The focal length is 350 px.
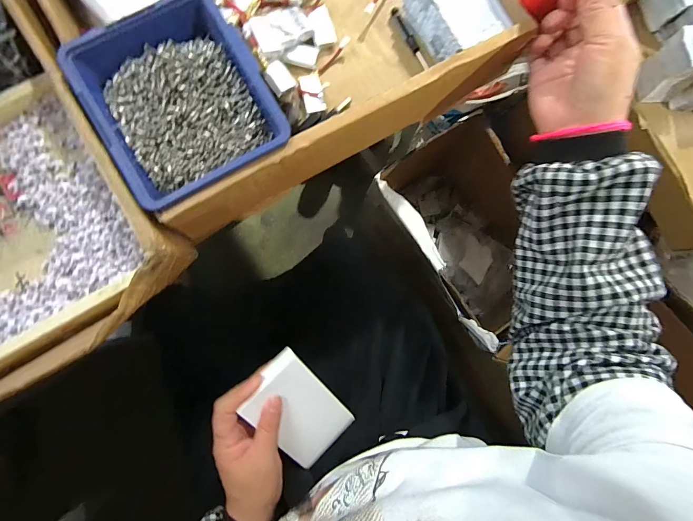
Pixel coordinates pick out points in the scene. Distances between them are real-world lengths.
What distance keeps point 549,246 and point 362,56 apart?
24.4cm

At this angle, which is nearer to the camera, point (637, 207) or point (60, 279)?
point (637, 207)

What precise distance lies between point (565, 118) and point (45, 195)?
427mm

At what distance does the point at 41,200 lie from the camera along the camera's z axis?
0.956 feet

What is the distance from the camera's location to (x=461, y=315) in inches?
27.30

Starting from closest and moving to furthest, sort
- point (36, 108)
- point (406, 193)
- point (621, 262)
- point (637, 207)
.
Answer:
1. point (637, 207)
2. point (621, 262)
3. point (36, 108)
4. point (406, 193)

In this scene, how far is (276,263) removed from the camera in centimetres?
105.5

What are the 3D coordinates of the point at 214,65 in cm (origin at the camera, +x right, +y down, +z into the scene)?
(-10.6, -15.7, 28.0)

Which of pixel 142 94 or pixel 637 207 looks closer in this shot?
pixel 637 207

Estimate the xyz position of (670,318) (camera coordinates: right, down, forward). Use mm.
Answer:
(575, 103, 618)

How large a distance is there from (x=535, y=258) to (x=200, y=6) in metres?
0.34

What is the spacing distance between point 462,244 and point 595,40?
708 millimetres

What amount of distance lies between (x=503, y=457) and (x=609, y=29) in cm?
31.0

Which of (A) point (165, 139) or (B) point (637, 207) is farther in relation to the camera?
(A) point (165, 139)

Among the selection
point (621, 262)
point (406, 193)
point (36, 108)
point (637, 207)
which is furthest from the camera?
point (406, 193)

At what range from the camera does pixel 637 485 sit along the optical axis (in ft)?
0.55

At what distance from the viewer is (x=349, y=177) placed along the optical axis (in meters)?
1.16

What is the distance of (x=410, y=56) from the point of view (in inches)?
13.13

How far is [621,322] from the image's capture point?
0.889ft

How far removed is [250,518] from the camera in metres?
0.31

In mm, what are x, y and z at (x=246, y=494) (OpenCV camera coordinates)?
(-88, 206, 306)

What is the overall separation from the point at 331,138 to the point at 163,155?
5.20 inches

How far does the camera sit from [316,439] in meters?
0.36
